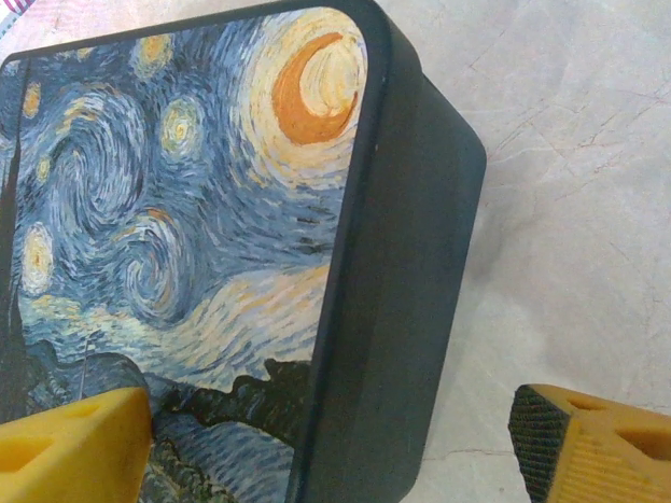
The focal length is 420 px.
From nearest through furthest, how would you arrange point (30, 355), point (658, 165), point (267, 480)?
point (267, 480) → point (658, 165) → point (30, 355)

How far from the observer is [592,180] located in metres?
0.115

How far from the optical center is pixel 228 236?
0.280 ft

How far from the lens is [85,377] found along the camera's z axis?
111 millimetres

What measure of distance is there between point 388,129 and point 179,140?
2.02 inches

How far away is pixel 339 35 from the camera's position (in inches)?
3.04

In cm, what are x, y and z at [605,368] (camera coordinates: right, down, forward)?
(7.0, 3.1, 11.1)

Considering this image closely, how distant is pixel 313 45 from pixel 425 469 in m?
0.125

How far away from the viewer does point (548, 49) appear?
124mm

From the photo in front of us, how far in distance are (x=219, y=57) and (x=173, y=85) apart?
1.6 centimetres

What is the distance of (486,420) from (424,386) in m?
0.022

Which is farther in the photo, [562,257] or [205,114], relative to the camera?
[562,257]

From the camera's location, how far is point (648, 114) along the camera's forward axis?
0.110 m

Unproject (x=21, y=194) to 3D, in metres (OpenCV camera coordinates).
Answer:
(-0.108, -0.020, 0.141)

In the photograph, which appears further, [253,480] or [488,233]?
[488,233]

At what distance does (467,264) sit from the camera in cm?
13.2

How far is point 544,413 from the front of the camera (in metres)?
0.081

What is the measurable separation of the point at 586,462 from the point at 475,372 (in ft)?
0.194

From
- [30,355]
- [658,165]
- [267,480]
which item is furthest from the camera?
[30,355]

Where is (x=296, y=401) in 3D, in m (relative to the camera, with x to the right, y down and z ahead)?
(-0.007, 0.026, 0.073)

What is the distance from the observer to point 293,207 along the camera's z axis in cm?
7.8

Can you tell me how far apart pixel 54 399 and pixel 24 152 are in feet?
0.279

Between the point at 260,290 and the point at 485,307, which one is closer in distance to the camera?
the point at 260,290
